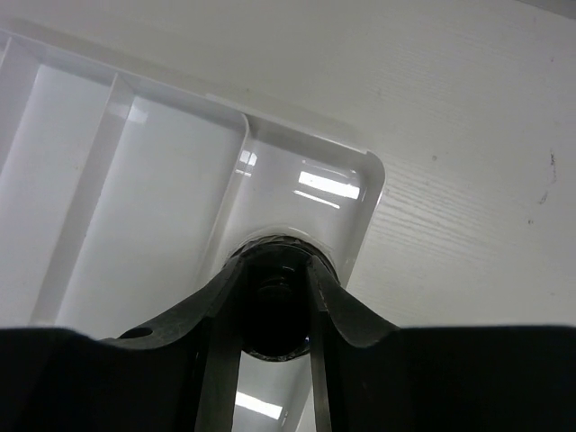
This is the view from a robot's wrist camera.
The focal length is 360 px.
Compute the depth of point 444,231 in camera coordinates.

About 28.4 centimetres.

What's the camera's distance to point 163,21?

About 28.3 centimetres.

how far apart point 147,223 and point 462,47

About 29.1 centimetres.

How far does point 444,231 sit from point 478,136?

About 8.3 centimetres.

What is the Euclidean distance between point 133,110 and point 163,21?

About 7.7 centimetres.

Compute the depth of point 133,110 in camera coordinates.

About 27.6 centimetres.

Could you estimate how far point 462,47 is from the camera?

About 28.9 centimetres.

